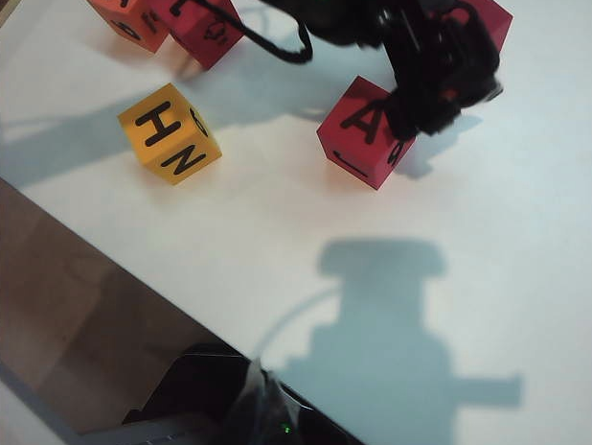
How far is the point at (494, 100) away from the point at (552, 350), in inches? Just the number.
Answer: 7.3
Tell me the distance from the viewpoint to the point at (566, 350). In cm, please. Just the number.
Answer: 28.4
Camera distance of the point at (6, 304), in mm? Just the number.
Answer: 1286
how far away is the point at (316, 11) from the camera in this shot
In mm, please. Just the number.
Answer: 204
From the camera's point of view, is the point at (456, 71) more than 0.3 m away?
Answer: no
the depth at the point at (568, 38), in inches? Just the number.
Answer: 13.0
